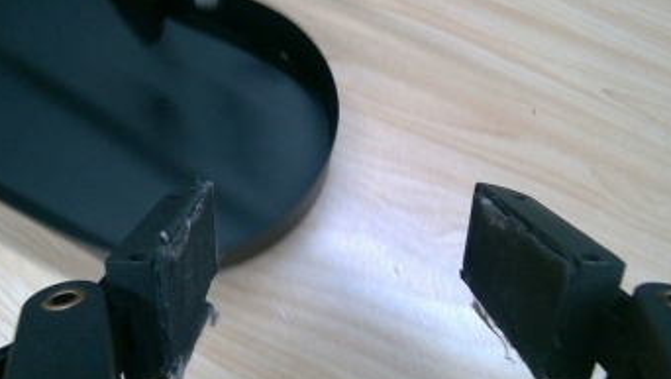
(1) Range to point (385, 50)?
Solution: about 26.8 cm
(2) Camera-to-point (601, 189) range?
Solution: about 24.0 cm
(3) Depth of point (605, 230) from the viewer?
Solution: about 22.8 cm
(4) Which is nearer to the camera, would you say: point (244, 26) or point (42, 179)?
Solution: point (42, 179)
(5) Depth reading at point (456, 181)?
Solution: about 23.1 cm
(6) camera to point (567, 171) distance pls
Solution: about 24.2 cm
(7) How far do you reckon point (601, 189) is from point (244, 26)?
Solution: about 21.9 cm
